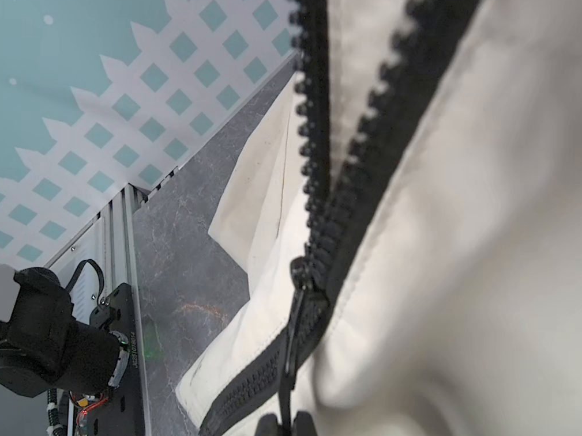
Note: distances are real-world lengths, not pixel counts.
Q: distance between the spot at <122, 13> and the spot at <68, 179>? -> Around 252 mm
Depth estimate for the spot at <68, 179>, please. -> Around 608 mm
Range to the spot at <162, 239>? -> Around 511 mm
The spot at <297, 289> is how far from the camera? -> Around 96 mm
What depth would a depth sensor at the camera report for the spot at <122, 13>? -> Around 512 mm
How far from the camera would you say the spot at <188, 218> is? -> Around 501 mm
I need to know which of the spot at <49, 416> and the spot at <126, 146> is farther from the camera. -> The spot at <126, 146>
